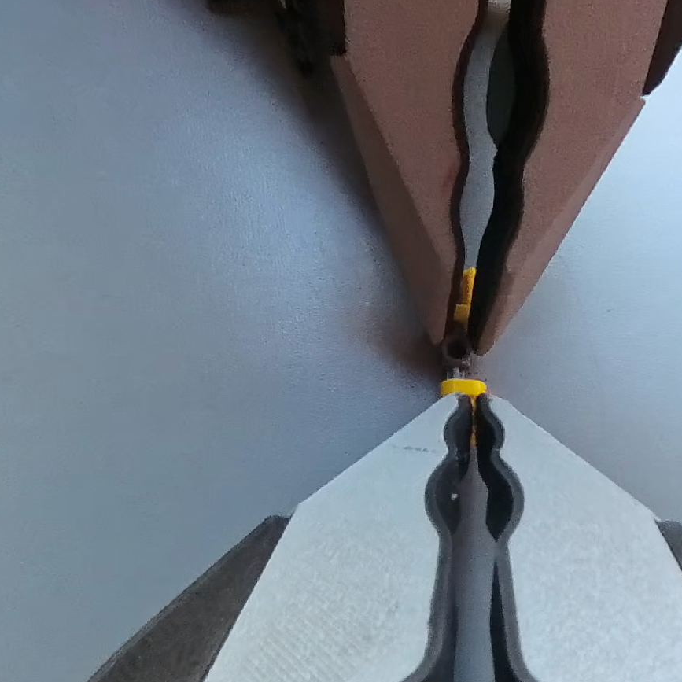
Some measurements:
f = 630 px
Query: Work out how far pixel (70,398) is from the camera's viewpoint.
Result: Pixel (70,398) appears at a camera distance of 16.9 centimeters.
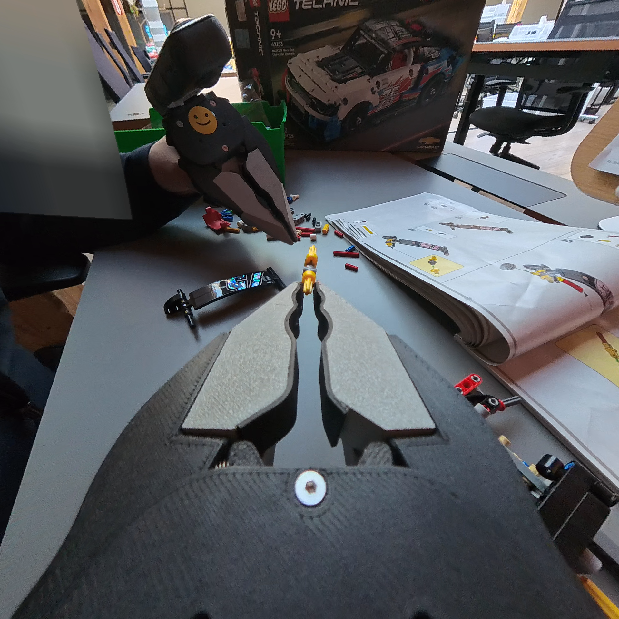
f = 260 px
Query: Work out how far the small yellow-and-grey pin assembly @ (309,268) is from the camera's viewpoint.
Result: The small yellow-and-grey pin assembly @ (309,268) appears at a camera distance of 15.4 centimeters.
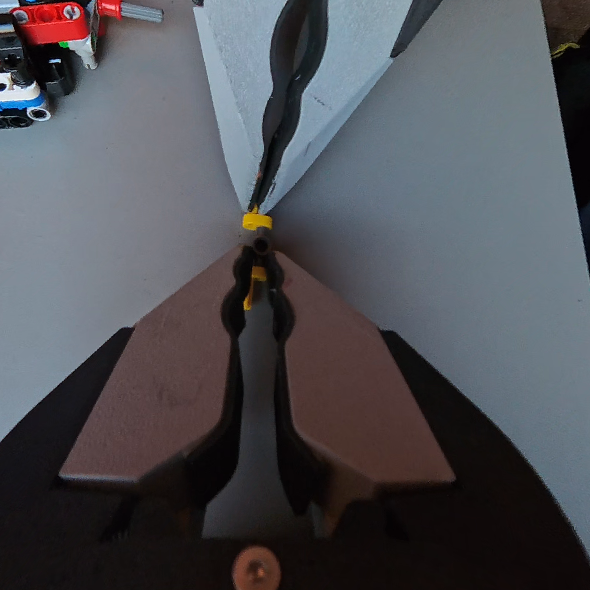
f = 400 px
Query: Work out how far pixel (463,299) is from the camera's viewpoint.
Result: Pixel (463,299) appears at a camera distance of 17.4 centimeters.
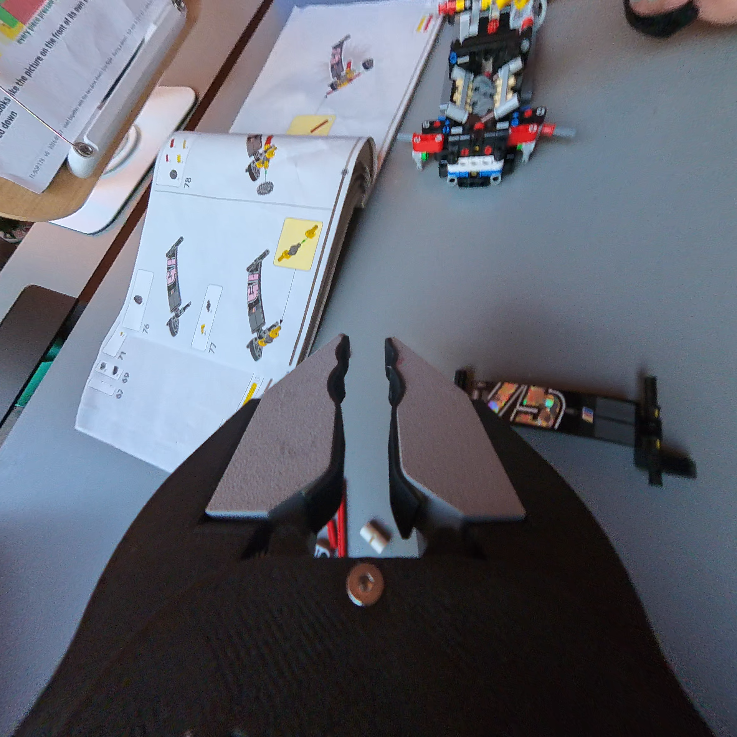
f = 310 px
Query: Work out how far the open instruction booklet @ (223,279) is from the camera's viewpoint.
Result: The open instruction booklet @ (223,279) appears at a camera distance of 25.2 centimeters.
